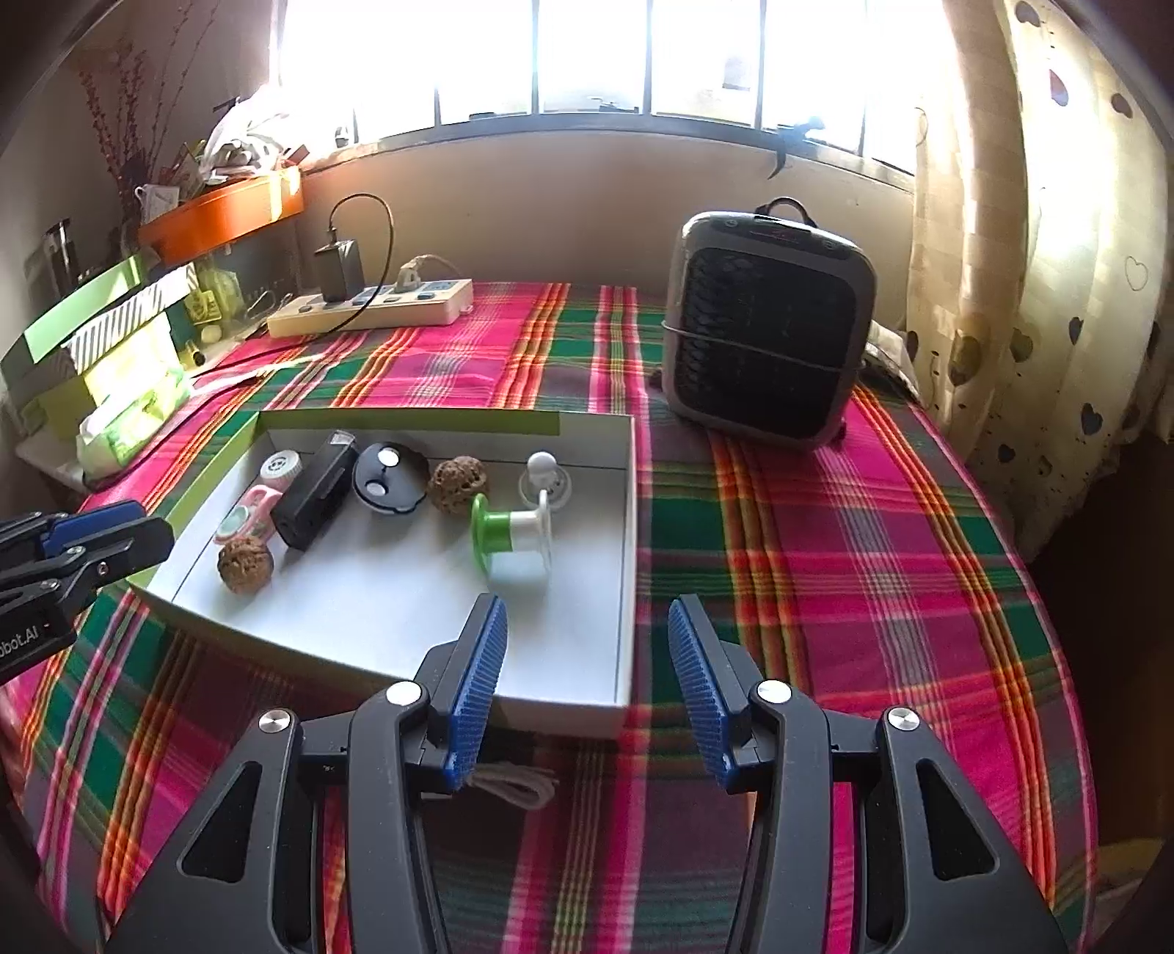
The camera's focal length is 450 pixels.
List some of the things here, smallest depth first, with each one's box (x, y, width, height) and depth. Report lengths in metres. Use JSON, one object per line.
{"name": "white cable", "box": [469, 762, 88, 49], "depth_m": 0.123}
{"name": "white cardboard box", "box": [133, 409, 503, 329], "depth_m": 0.175}
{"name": "green and white spool", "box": [470, 490, 82, 85], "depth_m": 0.179}
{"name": "white suction cup hook", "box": [518, 451, 54, 60], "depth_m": 0.198}
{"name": "black rectangular device", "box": [271, 431, 87, 120], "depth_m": 0.200}
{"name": "black rectangular device", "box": [663, 212, 212, 237], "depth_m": 0.212}
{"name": "round black plastic object", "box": [352, 442, 78, 73], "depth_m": 0.213}
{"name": "black power adapter", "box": [313, 230, 52, 72], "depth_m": 0.387}
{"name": "white power strip", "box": [267, 279, 206, 59], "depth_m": 0.390}

